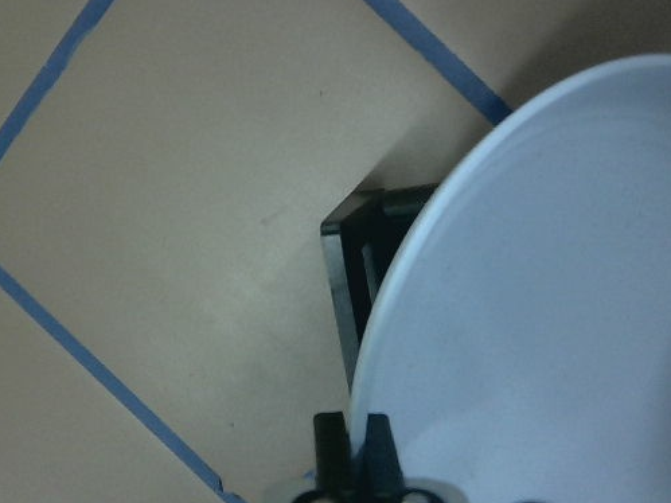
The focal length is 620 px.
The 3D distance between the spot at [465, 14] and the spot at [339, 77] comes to 6 cm.
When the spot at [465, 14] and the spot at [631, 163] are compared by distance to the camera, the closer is the spot at [631, 163].
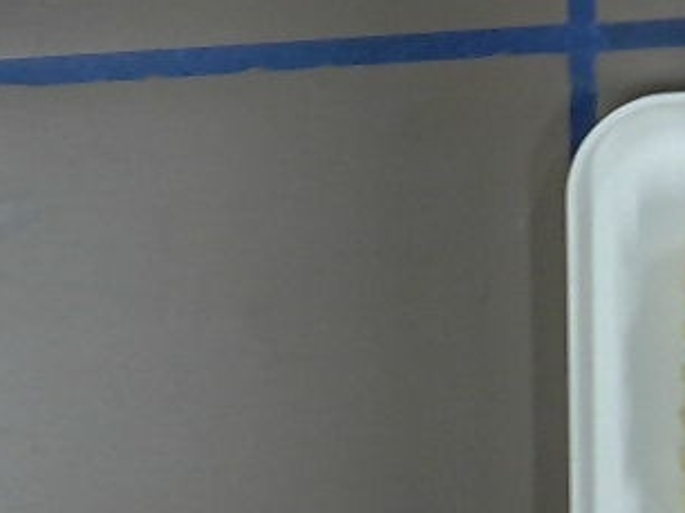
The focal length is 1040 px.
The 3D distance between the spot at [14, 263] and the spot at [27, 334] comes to 3 cm.
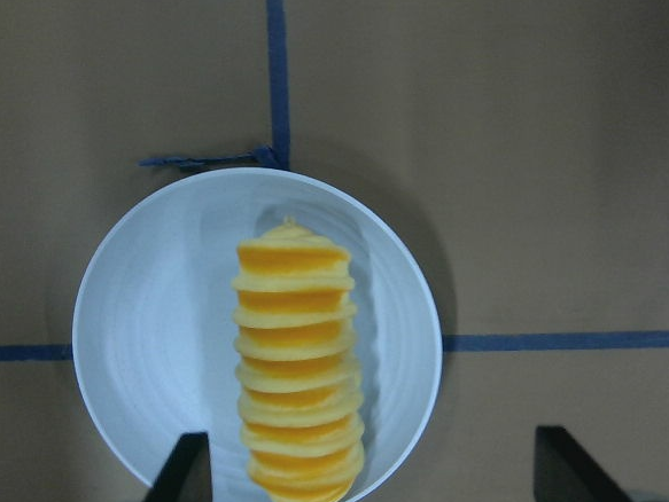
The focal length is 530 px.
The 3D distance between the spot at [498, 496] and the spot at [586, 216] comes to 17 cm.
